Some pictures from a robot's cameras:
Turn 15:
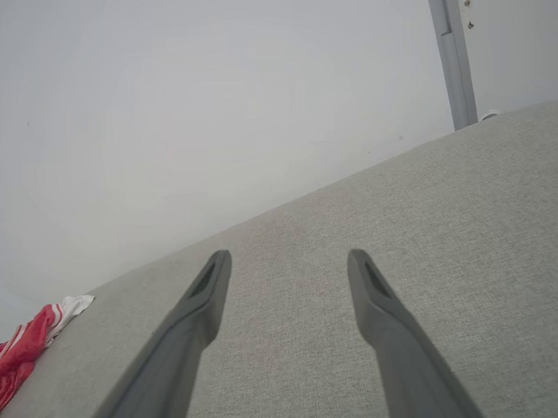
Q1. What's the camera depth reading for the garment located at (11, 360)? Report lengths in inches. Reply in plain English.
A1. Its depth is about 17.7 inches.

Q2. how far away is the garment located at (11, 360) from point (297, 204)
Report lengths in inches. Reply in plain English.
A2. Roughly 20.6 inches.

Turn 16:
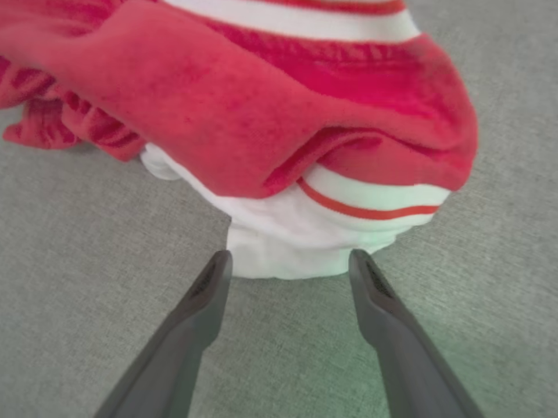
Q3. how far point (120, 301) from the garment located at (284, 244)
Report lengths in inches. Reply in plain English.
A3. They're about 3.4 inches apart.

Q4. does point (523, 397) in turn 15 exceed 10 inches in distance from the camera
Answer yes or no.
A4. no

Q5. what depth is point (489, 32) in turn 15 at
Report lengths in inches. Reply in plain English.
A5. 21.6 inches, roughly.

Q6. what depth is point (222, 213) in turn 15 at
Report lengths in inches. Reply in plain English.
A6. Point (222, 213) in turn 15 sits about 27.5 inches away.

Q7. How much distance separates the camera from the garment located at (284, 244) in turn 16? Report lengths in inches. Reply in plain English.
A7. Its depth is about 4.5 inches.

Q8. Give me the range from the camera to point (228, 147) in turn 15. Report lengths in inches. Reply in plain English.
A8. 24.3 inches from the camera.

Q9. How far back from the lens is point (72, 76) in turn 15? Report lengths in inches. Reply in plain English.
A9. 21.7 inches or so.

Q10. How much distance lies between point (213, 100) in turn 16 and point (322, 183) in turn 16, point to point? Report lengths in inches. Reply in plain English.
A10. They're about 1.6 inches apart.

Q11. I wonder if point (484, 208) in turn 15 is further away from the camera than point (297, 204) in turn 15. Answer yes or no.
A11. no

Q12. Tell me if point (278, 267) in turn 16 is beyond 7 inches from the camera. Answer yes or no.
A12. no

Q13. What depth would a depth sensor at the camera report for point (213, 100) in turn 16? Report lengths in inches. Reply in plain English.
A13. 3.1 inches.

